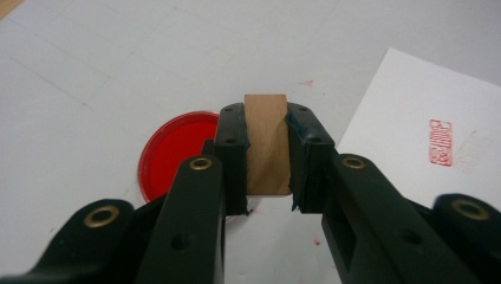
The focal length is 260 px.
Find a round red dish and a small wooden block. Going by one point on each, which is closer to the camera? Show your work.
Round red dish: at (174, 144), depth ~ 17.1 cm
Small wooden block: at (268, 162), depth ~ 10.0 cm
Comparison: 10.0 < 17.1
Answer: small wooden block
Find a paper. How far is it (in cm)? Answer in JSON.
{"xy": [424, 127], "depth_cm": 17.3}
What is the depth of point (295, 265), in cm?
14.9
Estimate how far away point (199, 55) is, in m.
0.215
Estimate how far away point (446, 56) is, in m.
0.192
